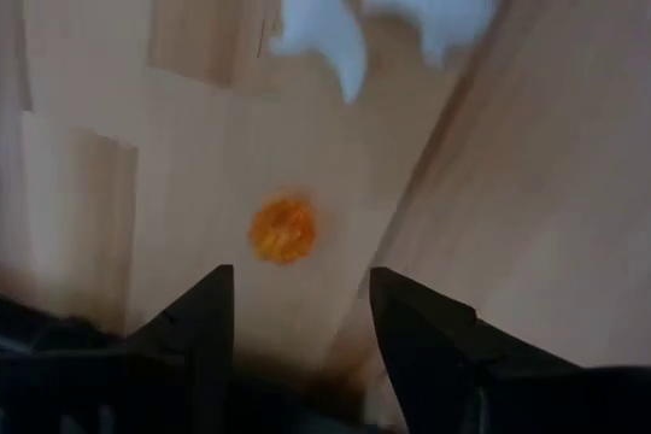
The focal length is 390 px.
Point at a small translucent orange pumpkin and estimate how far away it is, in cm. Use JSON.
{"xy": [282, 233], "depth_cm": 13.8}
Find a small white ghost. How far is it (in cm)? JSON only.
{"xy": [322, 30], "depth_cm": 11.0}
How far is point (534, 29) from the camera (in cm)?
10.2
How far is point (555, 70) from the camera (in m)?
0.106
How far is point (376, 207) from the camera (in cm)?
13.3
